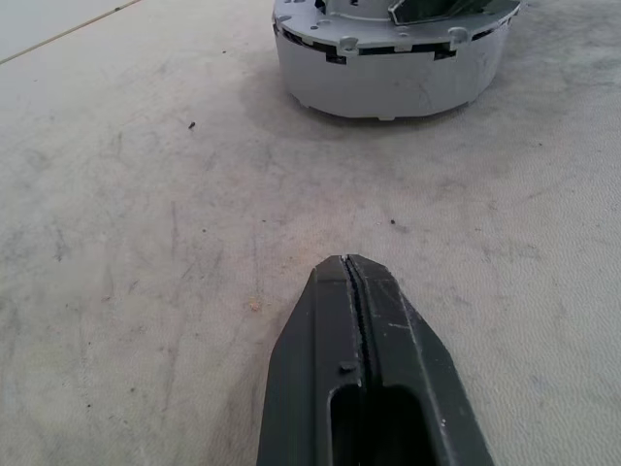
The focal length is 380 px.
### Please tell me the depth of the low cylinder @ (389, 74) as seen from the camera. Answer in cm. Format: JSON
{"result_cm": 11.9}

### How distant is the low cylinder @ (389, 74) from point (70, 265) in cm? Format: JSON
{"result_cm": 10.9}

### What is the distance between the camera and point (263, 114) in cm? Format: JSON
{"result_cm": 14.6}

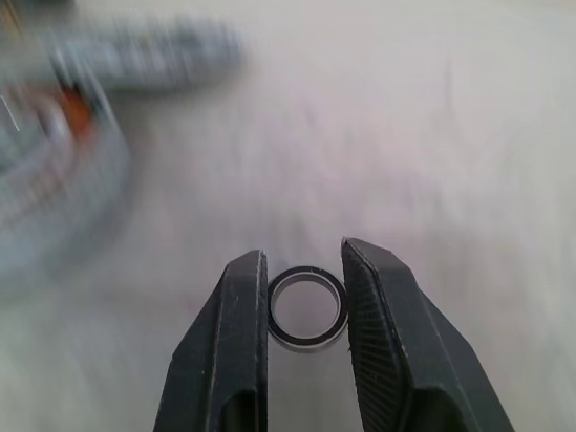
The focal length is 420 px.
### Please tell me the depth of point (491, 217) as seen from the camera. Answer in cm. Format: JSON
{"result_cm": 13.5}

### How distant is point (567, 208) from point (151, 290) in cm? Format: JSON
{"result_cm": 13.1}

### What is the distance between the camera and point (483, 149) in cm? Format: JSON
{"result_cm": 15.4}

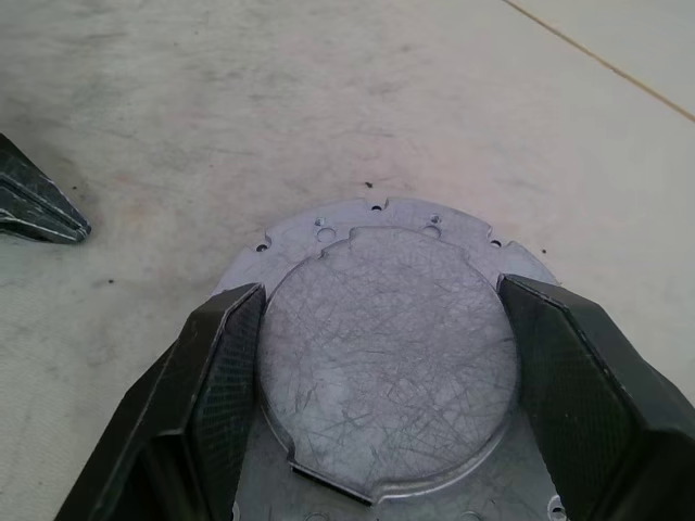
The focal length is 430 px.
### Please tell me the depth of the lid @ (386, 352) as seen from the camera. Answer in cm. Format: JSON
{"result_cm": 9.0}

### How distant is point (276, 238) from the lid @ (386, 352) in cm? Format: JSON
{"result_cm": 4.3}

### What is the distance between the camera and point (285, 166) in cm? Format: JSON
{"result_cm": 15.1}

